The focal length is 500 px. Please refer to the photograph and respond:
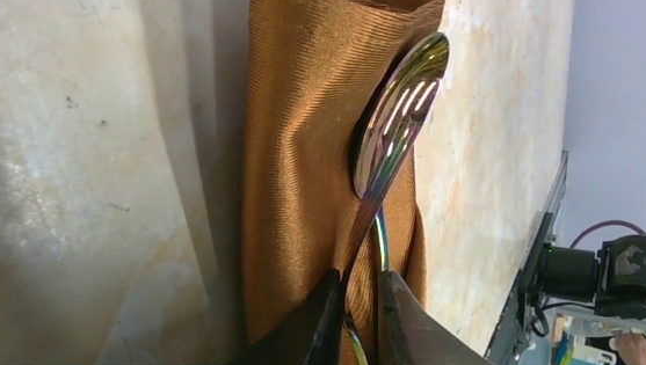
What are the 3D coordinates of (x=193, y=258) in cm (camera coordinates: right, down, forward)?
(-2.7, 1.6, 10.8)

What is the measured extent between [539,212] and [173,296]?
1.930 ft

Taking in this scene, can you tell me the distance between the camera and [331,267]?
0.136 meters

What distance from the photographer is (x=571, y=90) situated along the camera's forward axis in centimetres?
78.0

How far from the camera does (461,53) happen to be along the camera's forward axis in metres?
0.259

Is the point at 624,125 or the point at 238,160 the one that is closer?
the point at 238,160

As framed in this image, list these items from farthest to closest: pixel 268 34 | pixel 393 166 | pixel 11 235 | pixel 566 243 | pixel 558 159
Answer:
pixel 566 243, pixel 558 159, pixel 393 166, pixel 268 34, pixel 11 235

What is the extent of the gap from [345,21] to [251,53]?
2.1 centimetres

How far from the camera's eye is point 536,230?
597 mm

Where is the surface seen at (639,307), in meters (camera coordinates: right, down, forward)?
(0.334, 0.131, 0.493)

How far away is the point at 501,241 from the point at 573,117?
48.5 centimetres

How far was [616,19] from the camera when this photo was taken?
2.341 ft

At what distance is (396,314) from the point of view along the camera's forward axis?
0.350 ft

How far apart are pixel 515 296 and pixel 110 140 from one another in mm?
484

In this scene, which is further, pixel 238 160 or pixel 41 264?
pixel 238 160

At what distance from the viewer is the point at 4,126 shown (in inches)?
2.94

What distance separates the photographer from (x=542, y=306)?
554 mm

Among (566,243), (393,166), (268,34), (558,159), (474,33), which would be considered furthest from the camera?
(566,243)

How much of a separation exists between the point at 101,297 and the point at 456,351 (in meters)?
0.063

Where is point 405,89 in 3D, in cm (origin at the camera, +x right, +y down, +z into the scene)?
(2.3, -2.6, 14.2)

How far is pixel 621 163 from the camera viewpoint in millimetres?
783

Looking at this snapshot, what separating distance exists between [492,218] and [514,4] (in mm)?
154

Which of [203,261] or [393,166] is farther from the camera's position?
[393,166]
